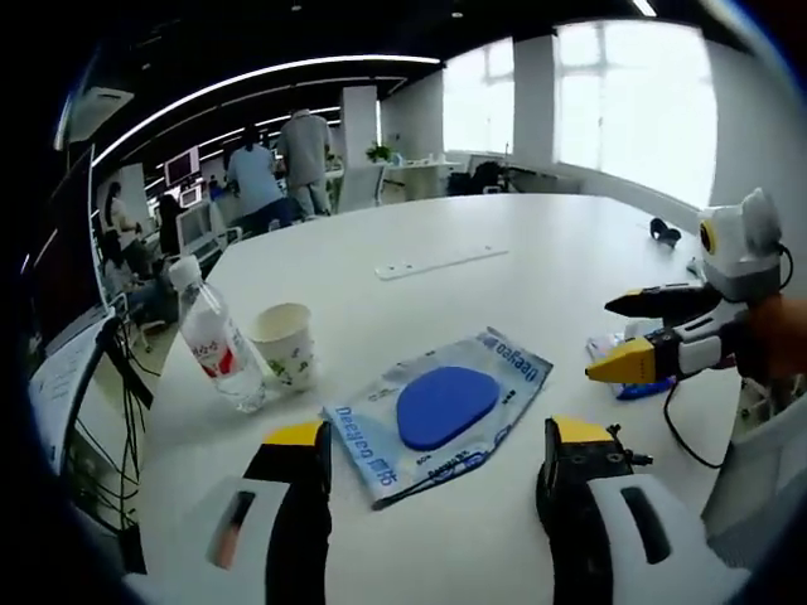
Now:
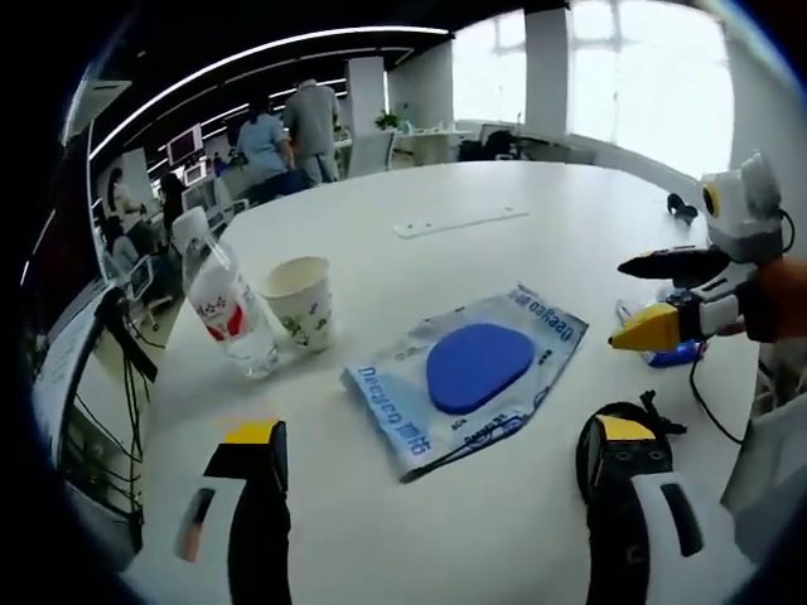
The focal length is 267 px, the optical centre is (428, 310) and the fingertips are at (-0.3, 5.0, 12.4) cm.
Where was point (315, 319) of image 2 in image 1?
[298, 362]
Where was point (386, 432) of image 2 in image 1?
[359, 466]
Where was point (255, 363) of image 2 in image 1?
[244, 399]
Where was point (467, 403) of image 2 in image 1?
[433, 441]
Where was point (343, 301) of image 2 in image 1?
[326, 343]
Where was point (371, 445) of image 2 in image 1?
[346, 477]
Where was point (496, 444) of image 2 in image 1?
[458, 478]
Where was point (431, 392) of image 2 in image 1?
[401, 430]
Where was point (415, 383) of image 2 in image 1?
[386, 423]
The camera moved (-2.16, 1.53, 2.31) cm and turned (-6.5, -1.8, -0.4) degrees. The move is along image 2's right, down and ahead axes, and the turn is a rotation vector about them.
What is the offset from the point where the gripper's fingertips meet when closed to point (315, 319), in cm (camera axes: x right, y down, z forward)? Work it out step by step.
In image 1: (298, 362)
Lens distortion: too large to triangulate
Depth ≈ 23.4 cm
Right of the camera ≈ -10.5 cm
Down from the camera ≈ 0.9 cm
Offset = (right, down, depth) − fingertips = (-10.5, 0.9, 23.4) − (-0.3, 5.0, 12.4) = (-10.2, -4.1, 11.0) cm
If I closed now, would that point be between the fingertips? no
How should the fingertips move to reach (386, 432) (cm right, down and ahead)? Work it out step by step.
In image 1: (359, 466)
Lens distortion: too large to triangulate
Depth ≈ 17.9 cm
Right of the camera ≈ -3.0 cm
Down from the camera ≈ 9.0 cm
Offset = (right, down, depth) − fingertips = (-3.0, 9.0, 17.9) − (-0.3, 5.0, 12.4) = (-2.7, 4.0, 5.5) cm
If I closed now, would that point be between the fingertips? no
